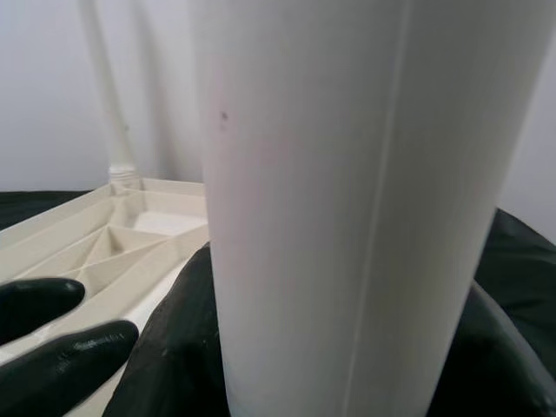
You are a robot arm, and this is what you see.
Q: Tell which is farther away: the surface at (462, 125) or the surface at (41, 368). Answer in JSON.
A: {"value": "surface at (41, 368)"}
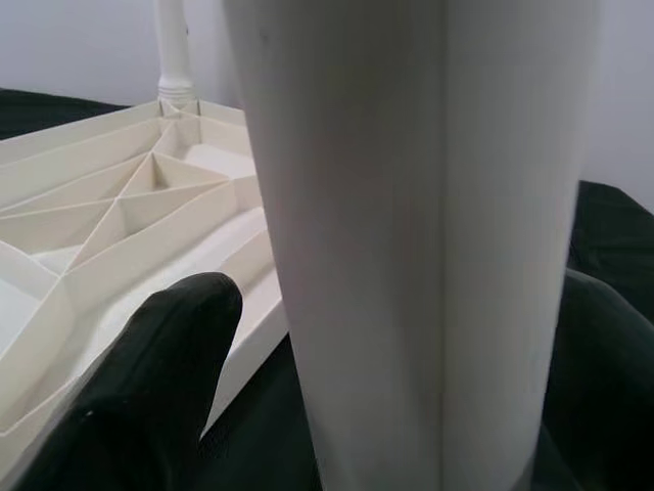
Q: Tell which is farther away: the surface at (165, 165) or the surface at (105, 289). Answer in JSON.
A: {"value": "surface at (165, 165)"}
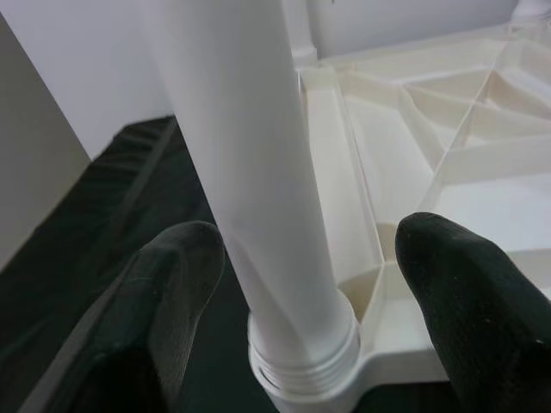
Q: Tell which is farther away: the surface at (470, 286) or the surface at (414, 279). Answer in JSON.
A: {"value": "surface at (414, 279)"}
